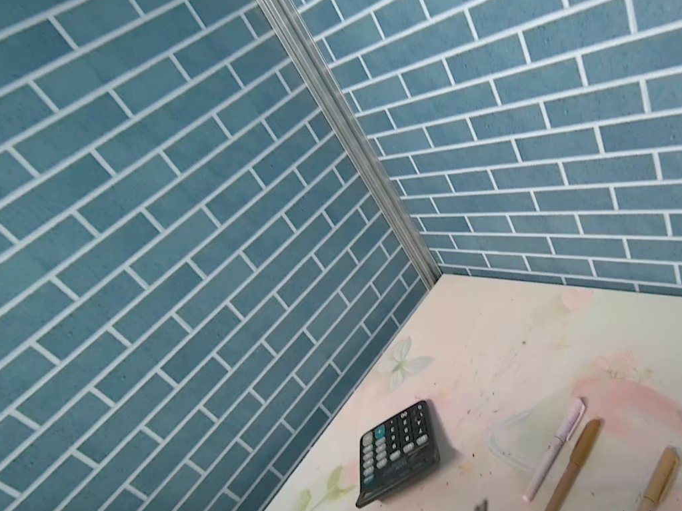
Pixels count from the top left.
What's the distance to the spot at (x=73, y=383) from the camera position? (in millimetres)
651 mm
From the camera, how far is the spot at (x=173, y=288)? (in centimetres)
71 cm
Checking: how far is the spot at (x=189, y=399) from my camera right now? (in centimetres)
72 cm
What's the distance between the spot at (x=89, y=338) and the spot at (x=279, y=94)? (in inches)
17 in
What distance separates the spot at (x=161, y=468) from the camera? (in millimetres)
705 mm
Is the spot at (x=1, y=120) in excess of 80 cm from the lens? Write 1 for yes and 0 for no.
0
